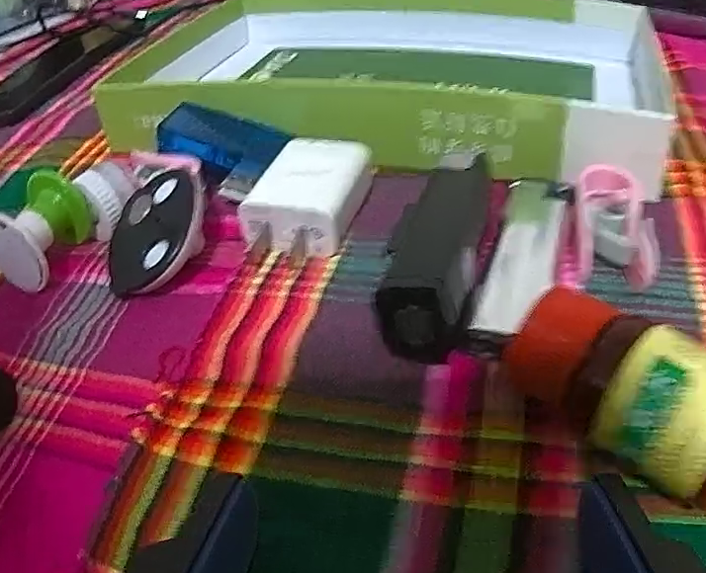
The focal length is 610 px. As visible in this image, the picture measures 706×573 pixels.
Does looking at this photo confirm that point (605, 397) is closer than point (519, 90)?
Yes

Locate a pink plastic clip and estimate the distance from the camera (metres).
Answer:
(611, 221), 0.173 metres

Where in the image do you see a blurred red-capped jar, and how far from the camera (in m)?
(626,384), 0.110 m

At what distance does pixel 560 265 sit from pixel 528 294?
0.018 m

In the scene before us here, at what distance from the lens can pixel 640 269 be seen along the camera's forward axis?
161 mm

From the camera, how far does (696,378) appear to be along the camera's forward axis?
0.339 ft

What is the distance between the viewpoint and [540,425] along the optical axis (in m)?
0.136

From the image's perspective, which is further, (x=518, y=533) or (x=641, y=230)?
(x=641, y=230)

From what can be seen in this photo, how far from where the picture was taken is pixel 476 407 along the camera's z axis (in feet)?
0.468

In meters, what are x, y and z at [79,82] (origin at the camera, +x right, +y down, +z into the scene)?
(-0.189, -0.141, 0.372)

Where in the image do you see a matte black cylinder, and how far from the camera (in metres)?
(433, 271), 0.143 metres

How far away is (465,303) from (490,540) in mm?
62

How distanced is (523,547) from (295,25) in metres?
0.324

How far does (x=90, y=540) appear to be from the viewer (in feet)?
0.408

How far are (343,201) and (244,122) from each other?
0.220ft

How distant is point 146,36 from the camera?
1.406 ft

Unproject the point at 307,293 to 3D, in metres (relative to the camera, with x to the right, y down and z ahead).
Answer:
(-0.014, 0.002, 0.180)

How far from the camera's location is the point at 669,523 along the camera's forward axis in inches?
4.39

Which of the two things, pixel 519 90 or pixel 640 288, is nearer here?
pixel 640 288

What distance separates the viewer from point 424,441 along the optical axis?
137mm

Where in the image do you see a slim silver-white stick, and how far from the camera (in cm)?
[517,271], 16.7 cm
